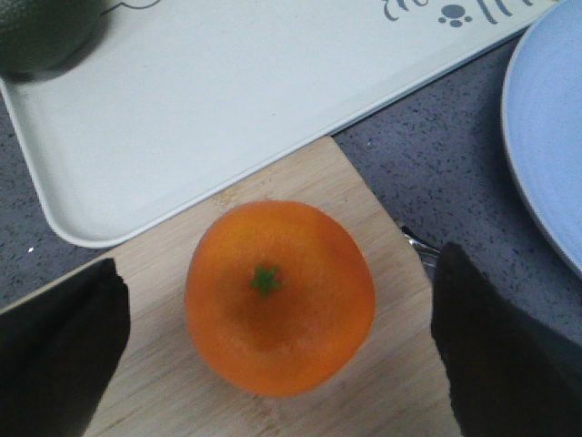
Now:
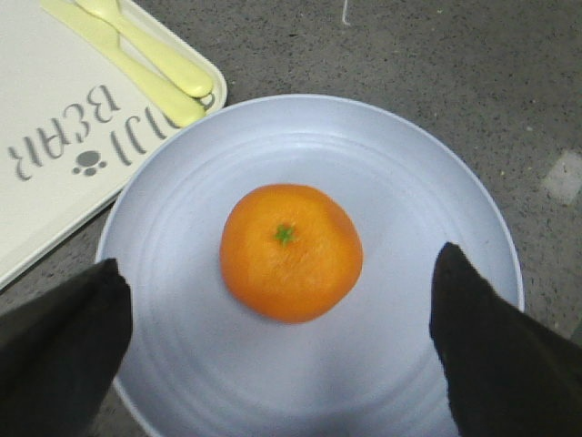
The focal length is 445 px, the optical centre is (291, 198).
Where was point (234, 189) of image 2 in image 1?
out of view
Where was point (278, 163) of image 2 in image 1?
out of view
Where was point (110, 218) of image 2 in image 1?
[519, 54]
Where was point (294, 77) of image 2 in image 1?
out of view
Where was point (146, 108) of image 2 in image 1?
out of view
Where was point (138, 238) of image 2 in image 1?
[528, 86]
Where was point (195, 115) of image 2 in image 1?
out of view
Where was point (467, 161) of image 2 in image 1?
out of view
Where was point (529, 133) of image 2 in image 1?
out of view
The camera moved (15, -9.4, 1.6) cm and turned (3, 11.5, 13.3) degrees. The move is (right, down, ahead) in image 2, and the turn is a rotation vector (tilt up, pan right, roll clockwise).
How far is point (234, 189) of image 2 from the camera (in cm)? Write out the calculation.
In image 1: out of view, so can't triangulate
Estimated depth ≈ 28.6 cm
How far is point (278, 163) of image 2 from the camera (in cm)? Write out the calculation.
In image 1: out of view, so can't triangulate
Estimated depth ≈ 29.3 cm
